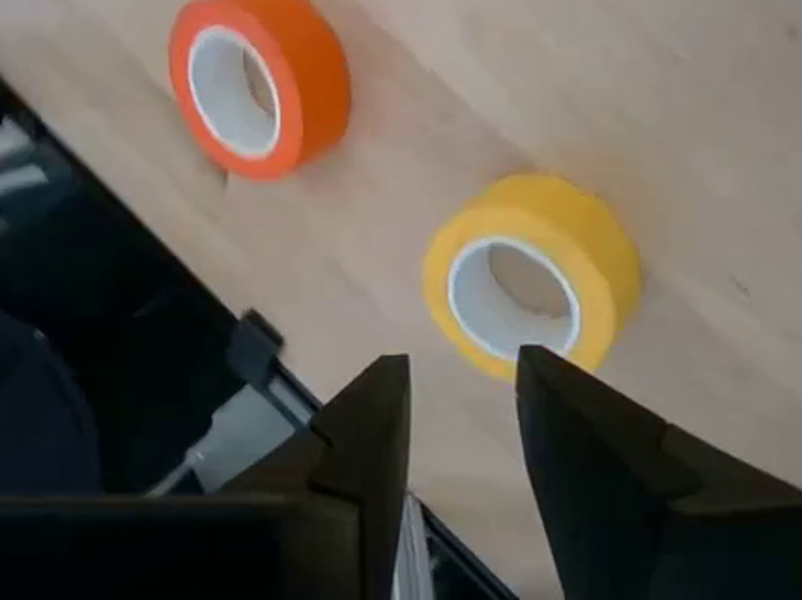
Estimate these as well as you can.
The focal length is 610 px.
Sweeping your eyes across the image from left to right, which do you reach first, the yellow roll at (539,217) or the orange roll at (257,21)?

The orange roll

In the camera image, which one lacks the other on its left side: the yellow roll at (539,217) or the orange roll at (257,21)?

The orange roll

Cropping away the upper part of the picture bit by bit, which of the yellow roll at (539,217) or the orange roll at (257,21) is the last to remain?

The yellow roll

